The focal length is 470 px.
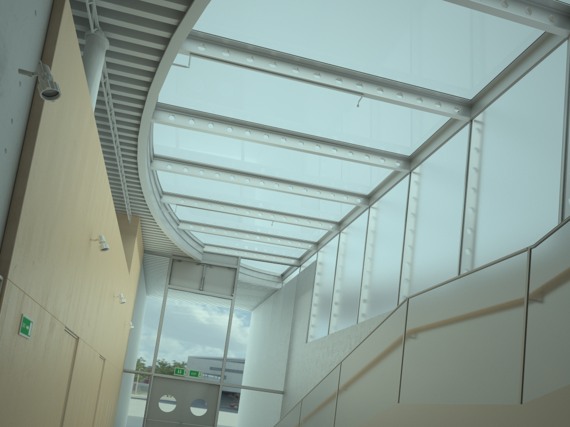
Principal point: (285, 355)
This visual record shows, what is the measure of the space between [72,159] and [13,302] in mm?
1657

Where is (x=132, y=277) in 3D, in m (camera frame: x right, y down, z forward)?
(-3.69, -1.88, 11.42)

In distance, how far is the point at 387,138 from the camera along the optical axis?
7.81 meters

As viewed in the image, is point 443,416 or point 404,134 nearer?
point 443,416

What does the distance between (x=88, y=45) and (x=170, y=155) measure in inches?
153

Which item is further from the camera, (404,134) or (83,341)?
(404,134)

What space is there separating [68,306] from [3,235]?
1.95 meters

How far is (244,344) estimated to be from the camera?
14295mm

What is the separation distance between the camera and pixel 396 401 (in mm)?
4380

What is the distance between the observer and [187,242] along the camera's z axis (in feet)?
43.2

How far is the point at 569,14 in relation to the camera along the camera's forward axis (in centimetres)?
512

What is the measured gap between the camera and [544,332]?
2.79 meters

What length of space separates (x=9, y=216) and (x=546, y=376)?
345 centimetres

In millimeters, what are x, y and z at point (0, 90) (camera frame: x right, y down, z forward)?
(-1591, -1480, 2648)

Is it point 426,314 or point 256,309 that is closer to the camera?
point 426,314

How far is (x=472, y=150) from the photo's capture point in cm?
663

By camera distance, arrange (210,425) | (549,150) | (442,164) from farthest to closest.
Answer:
(210,425), (442,164), (549,150)

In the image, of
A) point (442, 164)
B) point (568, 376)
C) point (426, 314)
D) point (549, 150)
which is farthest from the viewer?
point (442, 164)

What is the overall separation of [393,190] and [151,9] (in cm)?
540

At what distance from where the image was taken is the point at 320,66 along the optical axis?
20.3 ft

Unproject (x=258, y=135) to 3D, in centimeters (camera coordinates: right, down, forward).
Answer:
(-43, -359, 773)

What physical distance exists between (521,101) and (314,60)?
8.61 feet

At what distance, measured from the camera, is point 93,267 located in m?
6.03
